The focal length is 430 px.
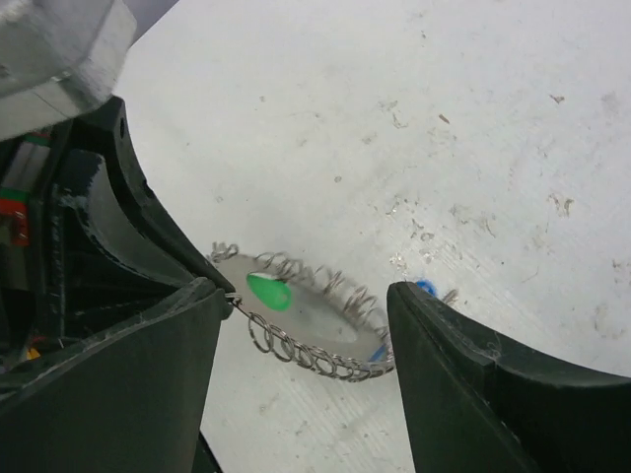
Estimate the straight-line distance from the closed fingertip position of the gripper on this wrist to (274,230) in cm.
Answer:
26.4

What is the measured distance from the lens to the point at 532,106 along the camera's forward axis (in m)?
0.364

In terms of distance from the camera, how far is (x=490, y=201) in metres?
0.352

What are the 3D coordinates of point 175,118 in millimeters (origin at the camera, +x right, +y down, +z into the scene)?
(-163, -138, 498)

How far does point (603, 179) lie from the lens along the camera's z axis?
1.078 ft

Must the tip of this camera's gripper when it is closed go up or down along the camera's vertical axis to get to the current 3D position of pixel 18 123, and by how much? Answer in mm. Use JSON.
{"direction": "up", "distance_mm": 43}

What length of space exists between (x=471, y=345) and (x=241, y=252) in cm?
34.4

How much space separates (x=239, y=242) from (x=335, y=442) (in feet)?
0.651

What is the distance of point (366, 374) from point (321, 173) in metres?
0.187

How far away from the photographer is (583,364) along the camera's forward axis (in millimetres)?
297

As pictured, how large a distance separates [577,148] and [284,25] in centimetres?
33.2

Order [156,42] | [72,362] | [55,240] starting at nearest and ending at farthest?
1. [72,362]
2. [55,240]
3. [156,42]

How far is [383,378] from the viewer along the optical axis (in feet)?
1.106

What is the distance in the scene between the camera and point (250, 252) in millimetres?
410

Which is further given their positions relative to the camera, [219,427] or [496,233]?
[219,427]

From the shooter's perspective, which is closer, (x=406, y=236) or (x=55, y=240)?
(x=55, y=240)

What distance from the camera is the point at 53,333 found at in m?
0.176

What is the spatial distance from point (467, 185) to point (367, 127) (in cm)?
11.1

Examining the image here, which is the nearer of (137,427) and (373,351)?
(137,427)

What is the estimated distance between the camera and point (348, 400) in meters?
0.341

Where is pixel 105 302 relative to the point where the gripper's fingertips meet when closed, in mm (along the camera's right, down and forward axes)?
(-85, 10, 32)

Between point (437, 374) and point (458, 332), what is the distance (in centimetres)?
1.1

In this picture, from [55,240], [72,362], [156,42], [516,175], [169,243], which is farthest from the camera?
[156,42]

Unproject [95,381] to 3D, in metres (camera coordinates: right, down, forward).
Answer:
(-0.034, 0.022, 0.065)

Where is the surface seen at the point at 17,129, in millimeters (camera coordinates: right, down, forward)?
(-68, -24, 96)

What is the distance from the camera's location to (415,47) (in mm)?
420

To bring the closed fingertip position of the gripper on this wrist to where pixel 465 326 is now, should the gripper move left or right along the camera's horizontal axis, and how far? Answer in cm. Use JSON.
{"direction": "right", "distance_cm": 3.9}
